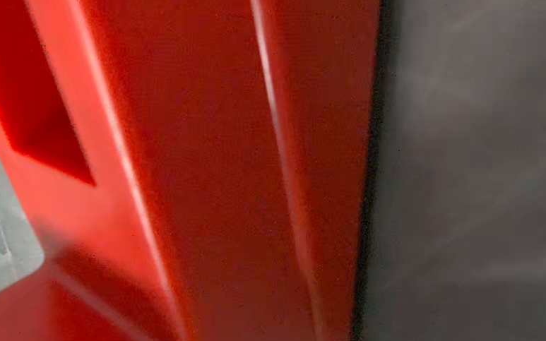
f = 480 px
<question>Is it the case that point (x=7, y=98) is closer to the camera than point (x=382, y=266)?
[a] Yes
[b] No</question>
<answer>[a]</answer>
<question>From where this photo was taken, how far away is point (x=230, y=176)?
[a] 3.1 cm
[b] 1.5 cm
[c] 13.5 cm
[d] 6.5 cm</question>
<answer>[d]</answer>
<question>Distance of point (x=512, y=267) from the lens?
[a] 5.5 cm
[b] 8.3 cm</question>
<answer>[b]</answer>
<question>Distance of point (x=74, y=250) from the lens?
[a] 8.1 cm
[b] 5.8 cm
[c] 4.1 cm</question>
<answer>[a]</answer>
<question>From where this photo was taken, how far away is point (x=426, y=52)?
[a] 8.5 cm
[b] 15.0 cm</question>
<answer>[a]</answer>
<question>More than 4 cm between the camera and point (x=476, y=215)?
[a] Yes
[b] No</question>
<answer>[a]</answer>
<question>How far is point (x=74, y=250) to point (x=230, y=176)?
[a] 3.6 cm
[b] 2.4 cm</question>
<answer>[a]</answer>
